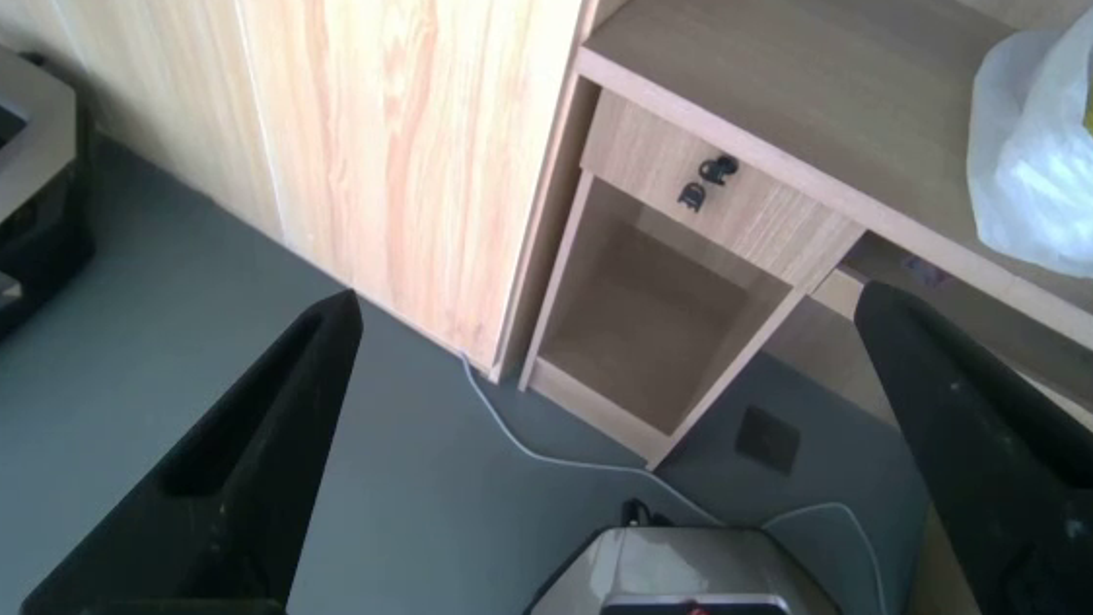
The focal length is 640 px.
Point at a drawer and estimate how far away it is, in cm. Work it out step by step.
Position in the image: (755, 217)
Edge pixels: (592, 129), (839, 262)
Size in the image = √((839 − 592)² + (262 − 129)²) = 281 px
Actual size ≈ 27.0 cm
Distance = focal length × actual size ÷ size in the image = 640 × 27.0 ÷ 281 = 61.5 cm
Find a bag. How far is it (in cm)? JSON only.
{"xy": [1066, 197], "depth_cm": 47.5}
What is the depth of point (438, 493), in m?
0.969
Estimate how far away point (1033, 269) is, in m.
0.523
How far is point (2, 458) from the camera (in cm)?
88.6
